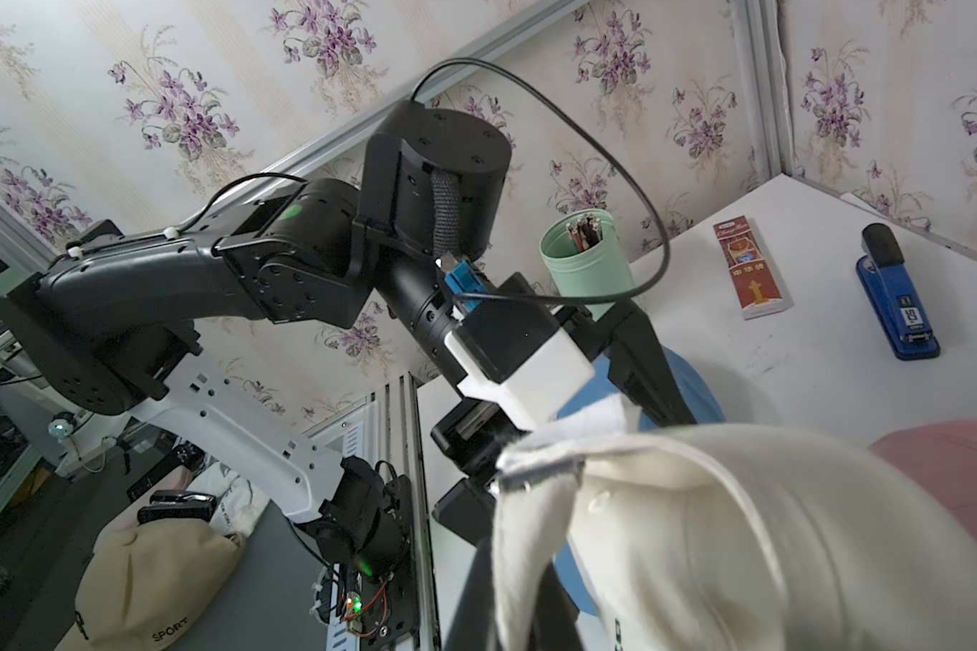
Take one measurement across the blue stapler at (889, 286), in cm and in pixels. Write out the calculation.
Actual size ≈ 15.1 cm
Opposite edges: (865, 227), (918, 359)
Apparent size = √((918 − 865)² + (359 − 227)²) = 142 px
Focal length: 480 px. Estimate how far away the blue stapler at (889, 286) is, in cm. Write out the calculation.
Depth = focal length × actual size / apparent size = 480 × 15.1 / 142 = 51.0 cm
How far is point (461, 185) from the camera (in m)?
0.23
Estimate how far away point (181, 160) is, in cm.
64.5
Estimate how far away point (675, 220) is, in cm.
86.0
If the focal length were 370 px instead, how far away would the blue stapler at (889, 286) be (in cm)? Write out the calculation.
Depth = focal length × actual size / apparent size = 370 × 15.1 / 142 = 39.3 cm
